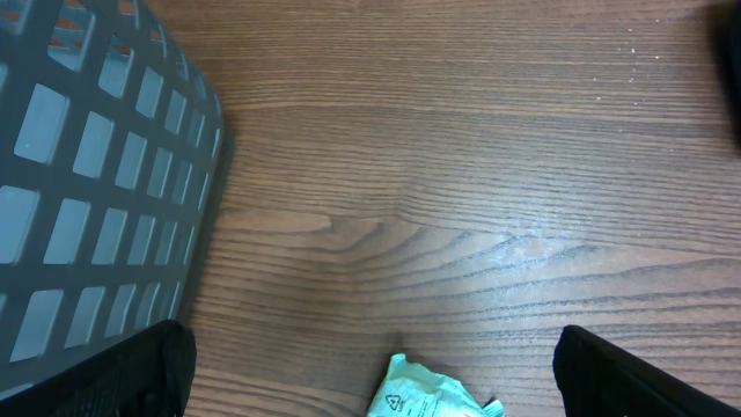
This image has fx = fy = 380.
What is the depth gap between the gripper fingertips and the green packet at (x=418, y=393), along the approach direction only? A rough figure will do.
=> About 3 inches
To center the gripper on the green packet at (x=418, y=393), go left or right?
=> Right
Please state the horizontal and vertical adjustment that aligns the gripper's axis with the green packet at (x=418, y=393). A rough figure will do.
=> Right by 1 inch / down by 5 inches
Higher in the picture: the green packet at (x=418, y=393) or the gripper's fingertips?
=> The gripper's fingertips
